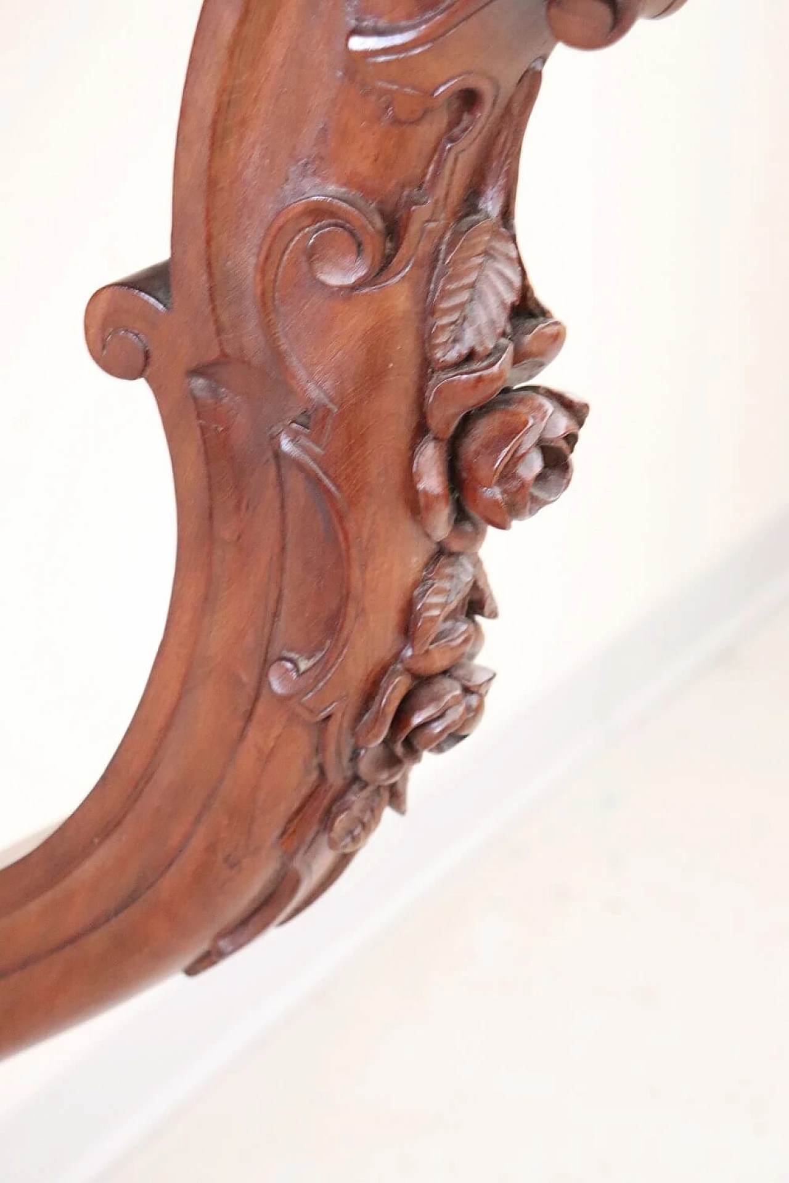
Depth to the carved rose bud @ (517, 455), please. In millimeters, please. Roughly is fine. Spell it out. Six hundred sixty-two millimetres
Depth to the carved leaf @ (473, 291), please. In millimeters, please. Roughly is fine. Spell it out. Six hundred thirty-nine millimetres
Depth to the carved floral garland @ (457, 506), please. In millimeters, please. Roughly is fine. Spell it out. Six hundred eighty-five millimetres
